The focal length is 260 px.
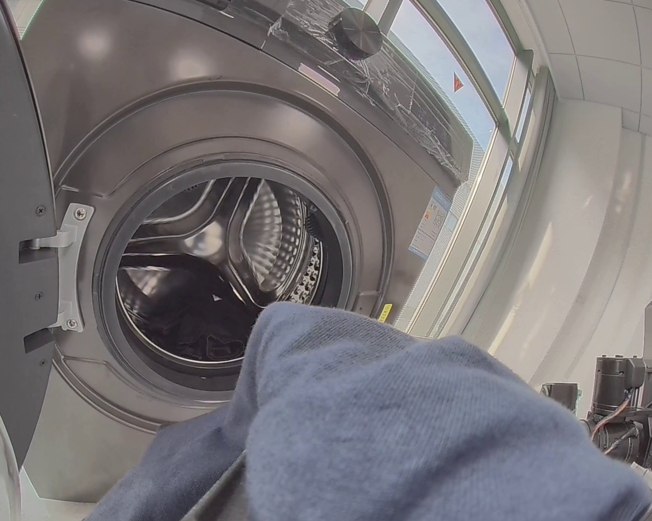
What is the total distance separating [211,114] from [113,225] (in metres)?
0.135

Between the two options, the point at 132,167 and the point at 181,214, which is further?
the point at 181,214

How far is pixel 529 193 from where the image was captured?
1.892 meters

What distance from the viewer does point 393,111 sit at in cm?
30.3

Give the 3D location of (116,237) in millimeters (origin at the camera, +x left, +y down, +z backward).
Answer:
(189, -28, -194)

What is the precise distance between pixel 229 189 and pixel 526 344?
2.453 m

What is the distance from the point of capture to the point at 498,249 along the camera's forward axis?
6.383 ft

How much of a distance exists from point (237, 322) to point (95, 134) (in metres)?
0.379

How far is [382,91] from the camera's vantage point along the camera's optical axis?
0.283 meters

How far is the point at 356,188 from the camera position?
1.065ft

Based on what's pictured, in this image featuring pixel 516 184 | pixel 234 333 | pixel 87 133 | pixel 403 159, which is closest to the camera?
pixel 87 133

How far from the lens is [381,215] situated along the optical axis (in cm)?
36.0

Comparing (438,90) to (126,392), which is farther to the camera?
(438,90)

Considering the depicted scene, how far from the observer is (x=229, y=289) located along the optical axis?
554mm

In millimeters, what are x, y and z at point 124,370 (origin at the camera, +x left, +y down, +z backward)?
(232, 120, -227)

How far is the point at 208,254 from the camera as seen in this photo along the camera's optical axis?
52.1 cm

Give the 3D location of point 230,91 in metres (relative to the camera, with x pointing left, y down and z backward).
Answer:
(0.084, -0.160, -0.213)

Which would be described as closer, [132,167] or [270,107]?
[132,167]

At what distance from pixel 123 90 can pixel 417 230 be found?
40.6 cm

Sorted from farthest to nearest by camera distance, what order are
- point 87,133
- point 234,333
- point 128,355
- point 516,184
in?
point 516,184
point 234,333
point 128,355
point 87,133

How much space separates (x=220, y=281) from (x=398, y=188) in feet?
1.347

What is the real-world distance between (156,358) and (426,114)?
0.500 metres

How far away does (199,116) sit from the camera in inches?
8.19
